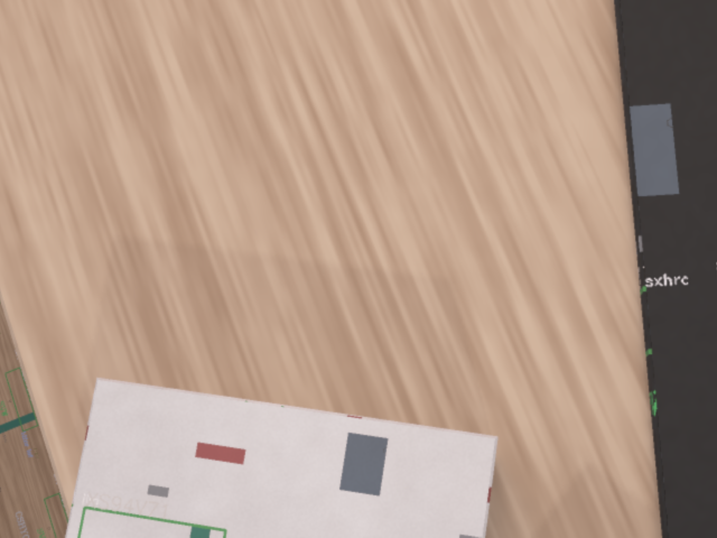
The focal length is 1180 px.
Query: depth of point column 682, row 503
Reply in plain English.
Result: The depth of point column 682, row 503 is 15.9 inches.
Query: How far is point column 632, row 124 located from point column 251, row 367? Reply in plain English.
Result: The actual distance between point column 632, row 124 and point column 251, row 367 is close to 6.6 inches.
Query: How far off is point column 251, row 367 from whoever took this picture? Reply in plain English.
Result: Seen from the camera, point column 251, row 367 lies at a depth of 17.3 inches.
